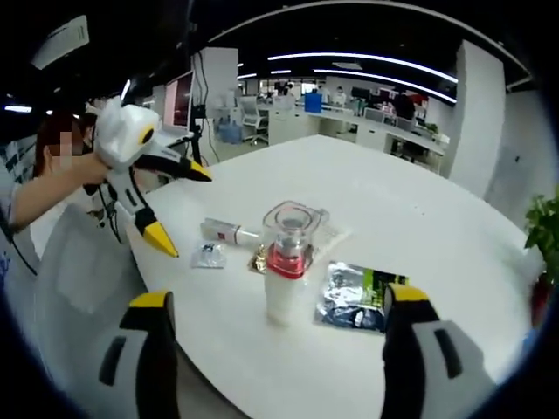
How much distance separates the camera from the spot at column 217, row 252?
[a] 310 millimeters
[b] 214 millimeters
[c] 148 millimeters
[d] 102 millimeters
a
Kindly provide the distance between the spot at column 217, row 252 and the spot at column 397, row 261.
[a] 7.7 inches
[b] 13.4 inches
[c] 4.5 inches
b
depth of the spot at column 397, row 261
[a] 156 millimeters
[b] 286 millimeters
b
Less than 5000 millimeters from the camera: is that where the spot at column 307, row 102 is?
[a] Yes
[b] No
a
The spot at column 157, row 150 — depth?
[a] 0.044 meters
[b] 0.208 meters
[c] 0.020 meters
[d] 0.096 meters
b
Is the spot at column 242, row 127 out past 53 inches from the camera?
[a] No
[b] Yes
b
